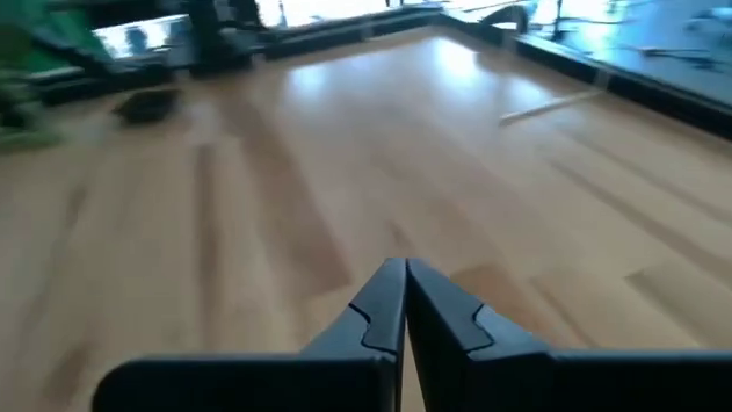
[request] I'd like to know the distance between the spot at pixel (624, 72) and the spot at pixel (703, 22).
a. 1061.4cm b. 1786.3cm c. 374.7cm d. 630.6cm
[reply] c
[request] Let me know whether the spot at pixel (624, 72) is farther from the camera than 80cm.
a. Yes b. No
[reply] b
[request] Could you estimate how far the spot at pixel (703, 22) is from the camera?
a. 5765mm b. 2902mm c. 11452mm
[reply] b
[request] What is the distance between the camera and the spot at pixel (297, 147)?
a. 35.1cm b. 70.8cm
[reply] a
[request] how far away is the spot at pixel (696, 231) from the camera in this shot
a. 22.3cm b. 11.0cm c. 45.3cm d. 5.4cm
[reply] a
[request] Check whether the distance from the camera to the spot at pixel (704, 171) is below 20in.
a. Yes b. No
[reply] a
